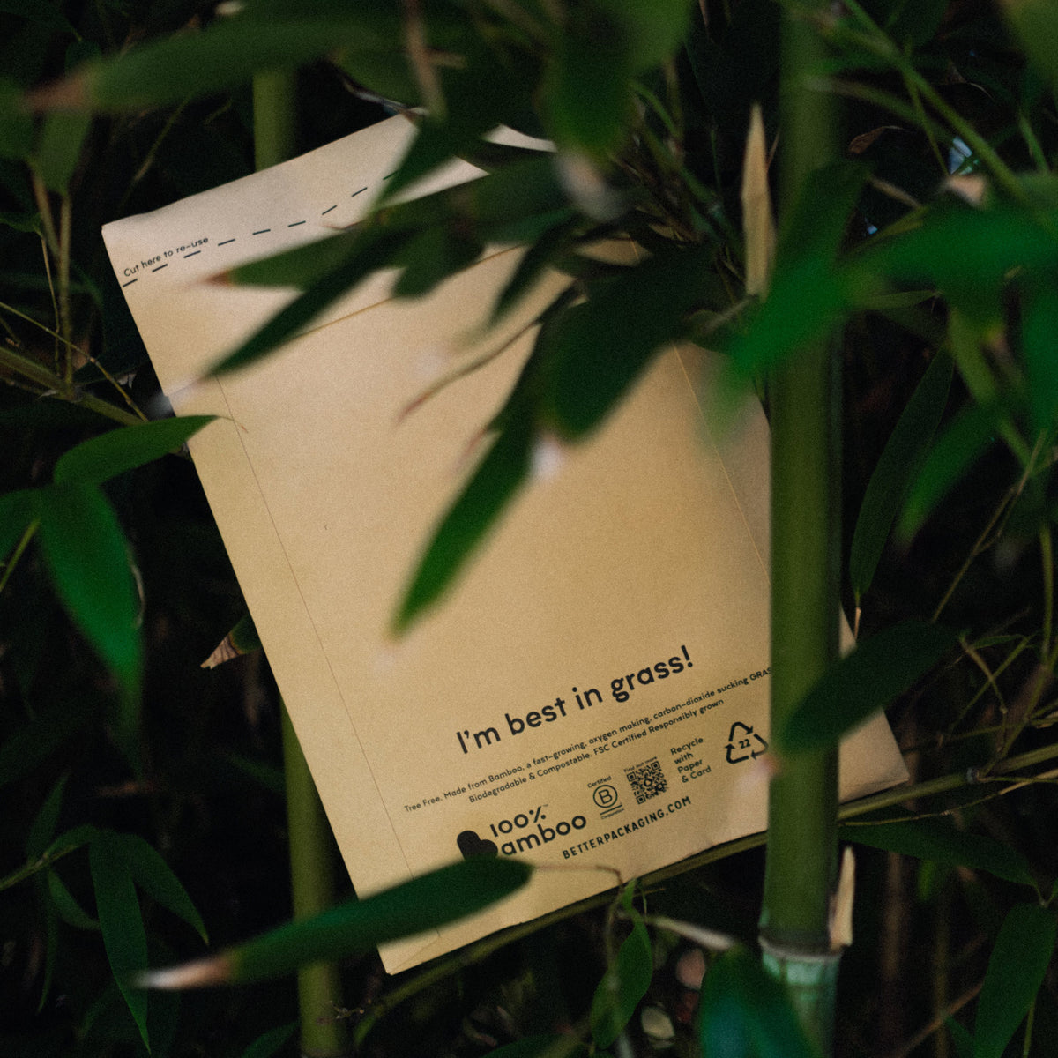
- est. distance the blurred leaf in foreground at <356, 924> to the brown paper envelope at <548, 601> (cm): 21.6
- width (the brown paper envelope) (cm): 26.0
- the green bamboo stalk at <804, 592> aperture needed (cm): 2.3
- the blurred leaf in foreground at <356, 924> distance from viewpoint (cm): 46.5
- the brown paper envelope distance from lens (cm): 64.1
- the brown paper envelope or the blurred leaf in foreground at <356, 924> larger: brown paper envelope
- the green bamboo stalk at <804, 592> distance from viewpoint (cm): 50.9
